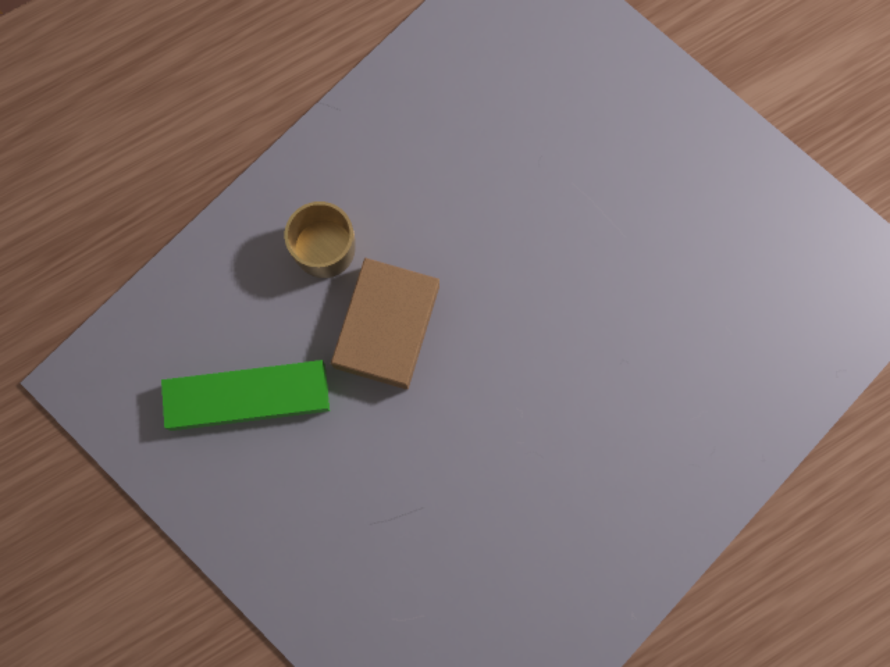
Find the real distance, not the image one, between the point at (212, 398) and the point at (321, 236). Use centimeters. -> 11.2 cm
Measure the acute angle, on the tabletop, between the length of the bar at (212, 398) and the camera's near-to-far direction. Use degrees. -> 82°
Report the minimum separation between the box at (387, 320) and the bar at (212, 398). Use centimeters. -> 0.5 cm
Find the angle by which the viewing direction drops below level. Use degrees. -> 78°
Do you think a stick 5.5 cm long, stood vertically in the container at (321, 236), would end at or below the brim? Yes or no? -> no
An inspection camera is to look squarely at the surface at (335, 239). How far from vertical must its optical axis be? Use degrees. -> 0°
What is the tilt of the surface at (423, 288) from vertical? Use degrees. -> 90°
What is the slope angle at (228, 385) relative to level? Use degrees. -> 0°
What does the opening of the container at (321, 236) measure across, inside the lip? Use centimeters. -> 3.4 cm
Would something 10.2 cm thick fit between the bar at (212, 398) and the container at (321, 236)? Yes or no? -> no
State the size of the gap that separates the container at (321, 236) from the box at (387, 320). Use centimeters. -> 0.8 cm
